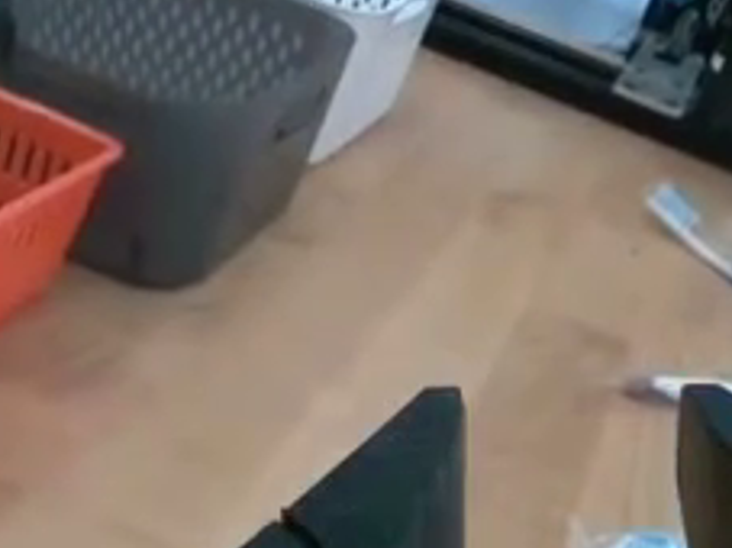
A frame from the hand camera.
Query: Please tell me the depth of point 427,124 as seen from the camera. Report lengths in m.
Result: 0.607 metres.
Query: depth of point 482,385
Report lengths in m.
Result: 0.397 metres.
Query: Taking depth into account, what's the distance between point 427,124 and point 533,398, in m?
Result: 0.252 metres.
